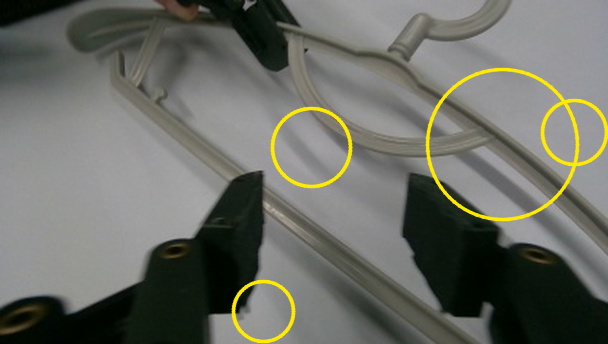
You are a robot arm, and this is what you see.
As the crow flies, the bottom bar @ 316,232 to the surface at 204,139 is 4 inches.
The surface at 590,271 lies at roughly 6 inches from the camera.
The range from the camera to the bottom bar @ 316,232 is 7 inches.
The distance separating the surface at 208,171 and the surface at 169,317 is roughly 6 inches.
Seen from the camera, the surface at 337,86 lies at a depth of 9 inches.
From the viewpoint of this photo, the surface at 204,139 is 8 inches away.
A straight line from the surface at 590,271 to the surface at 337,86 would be 7 inches long.
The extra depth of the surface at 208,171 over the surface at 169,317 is 6 inches.
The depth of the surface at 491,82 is 9 inches.
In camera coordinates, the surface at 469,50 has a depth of 10 inches.
